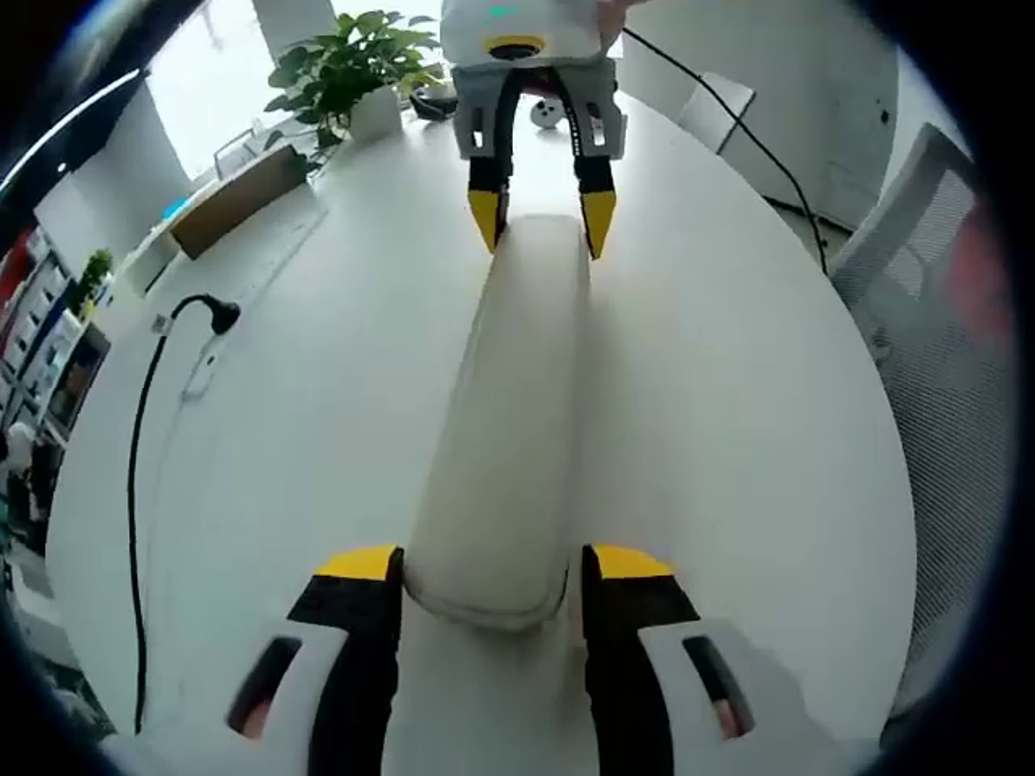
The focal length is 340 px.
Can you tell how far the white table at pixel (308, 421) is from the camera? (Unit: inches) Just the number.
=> 7.3
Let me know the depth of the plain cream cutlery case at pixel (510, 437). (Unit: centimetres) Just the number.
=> 11.9
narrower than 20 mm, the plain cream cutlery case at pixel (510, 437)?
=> no
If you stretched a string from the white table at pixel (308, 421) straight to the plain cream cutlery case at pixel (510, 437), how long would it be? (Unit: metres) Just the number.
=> 0.141
